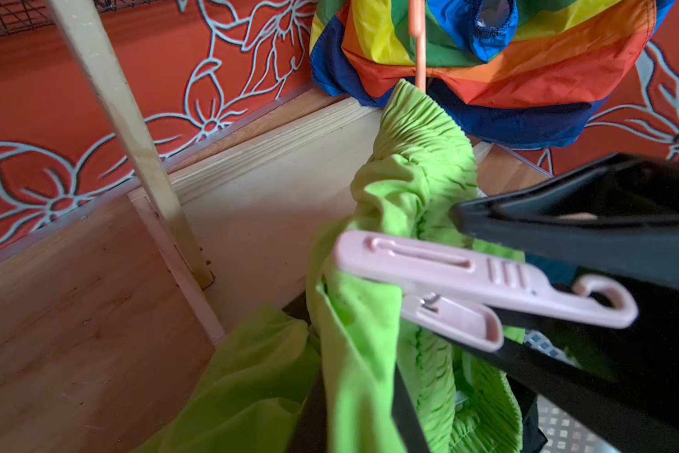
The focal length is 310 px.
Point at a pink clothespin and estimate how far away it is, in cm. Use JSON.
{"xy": [451, 282], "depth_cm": 9.4}
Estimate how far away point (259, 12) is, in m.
0.50
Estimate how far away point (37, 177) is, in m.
0.37
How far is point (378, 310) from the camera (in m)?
0.09
